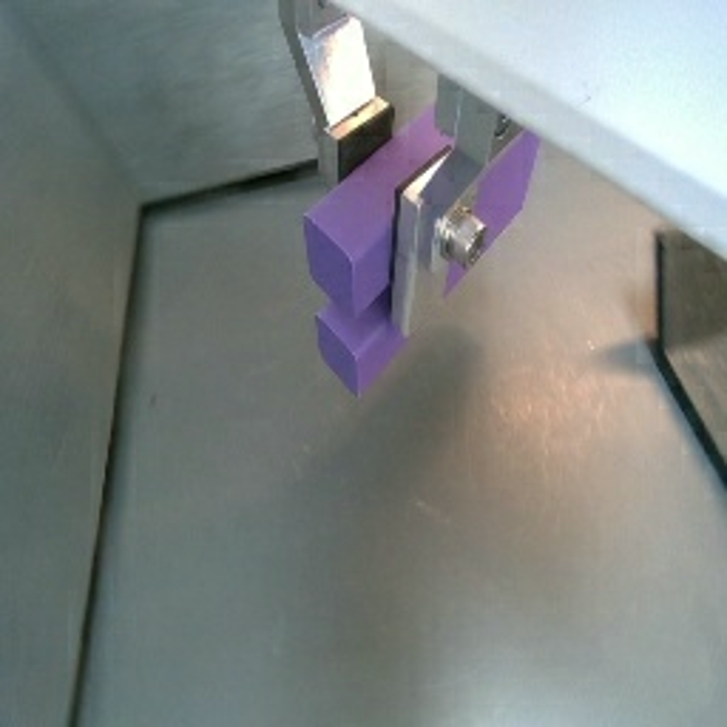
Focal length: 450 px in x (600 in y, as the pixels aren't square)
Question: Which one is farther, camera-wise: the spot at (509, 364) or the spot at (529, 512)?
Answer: The spot at (509, 364) lies farther out.

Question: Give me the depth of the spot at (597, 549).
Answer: I'd say 6.6 inches.

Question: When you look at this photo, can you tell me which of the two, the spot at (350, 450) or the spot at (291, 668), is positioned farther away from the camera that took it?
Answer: That would be the spot at (350, 450).

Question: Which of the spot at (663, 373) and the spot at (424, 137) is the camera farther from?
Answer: the spot at (663, 373)

